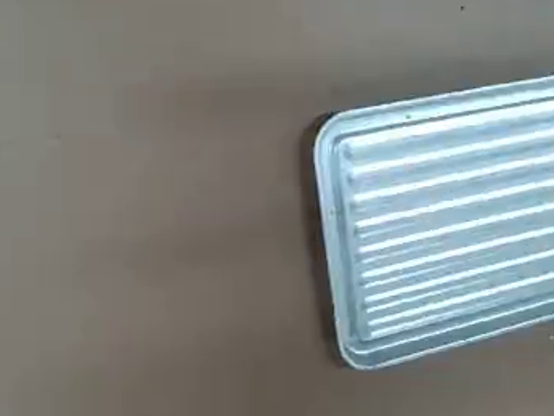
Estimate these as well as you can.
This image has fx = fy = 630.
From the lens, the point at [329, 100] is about 44.2 centimeters away.
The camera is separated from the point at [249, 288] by 45.1 centimeters.
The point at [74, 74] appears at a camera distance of 39.4 centimeters.
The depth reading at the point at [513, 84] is 46.5 centimeters.
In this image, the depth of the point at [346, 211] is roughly 45.0 centimeters.
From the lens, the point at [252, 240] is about 44.5 centimeters away.
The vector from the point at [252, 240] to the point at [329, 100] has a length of 11.2 centimeters.
